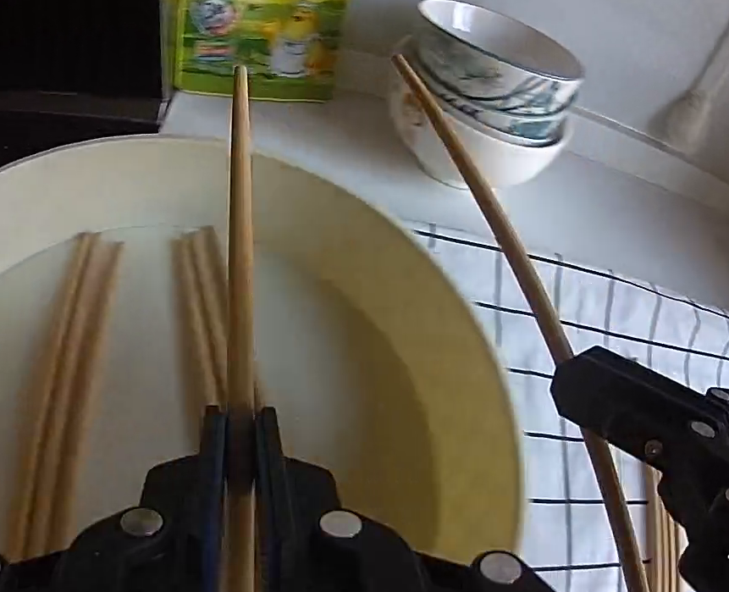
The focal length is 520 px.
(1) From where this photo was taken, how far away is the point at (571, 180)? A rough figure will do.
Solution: roughly 44 cm
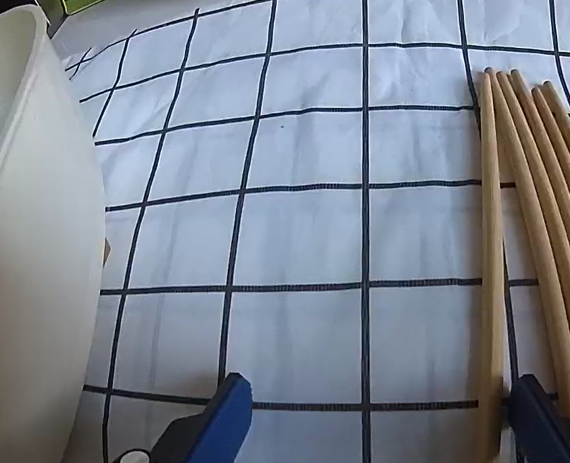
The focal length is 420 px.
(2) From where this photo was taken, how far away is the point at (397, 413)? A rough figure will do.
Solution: roughly 11 cm
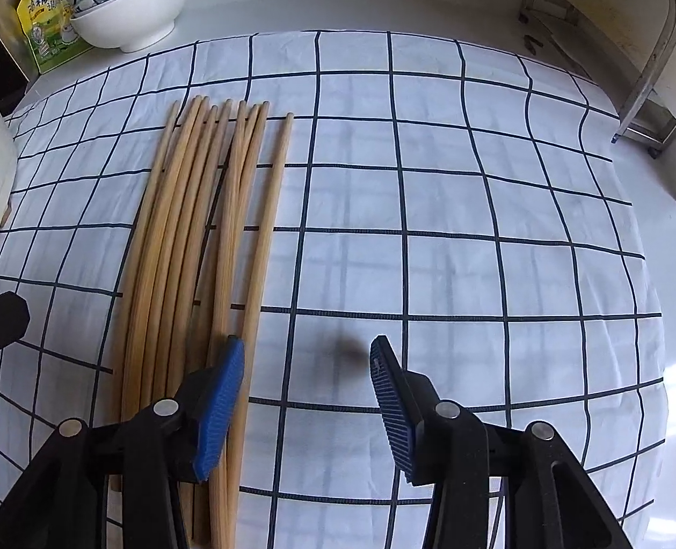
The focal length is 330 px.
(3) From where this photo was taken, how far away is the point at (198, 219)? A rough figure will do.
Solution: roughly 15 cm
